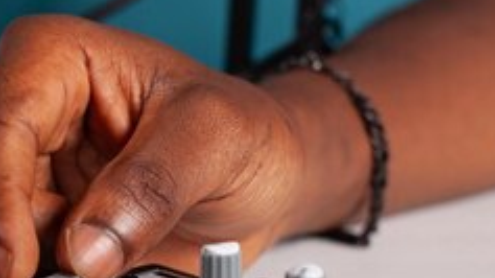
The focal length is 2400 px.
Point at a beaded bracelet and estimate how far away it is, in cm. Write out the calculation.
Location: (368, 128)
Endpoints: (318, 53), (376, 230)
Span in the image = sqrt((376 - 318)^2 + (230 - 53)^2) = 186 px
Real span ≈ 6.6 cm
Depth = focal length * real span / span in the image = 2400 * 6.6 / 186 = 85.2 cm
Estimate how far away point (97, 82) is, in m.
0.73
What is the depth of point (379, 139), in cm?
82.9
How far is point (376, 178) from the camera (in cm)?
80.5
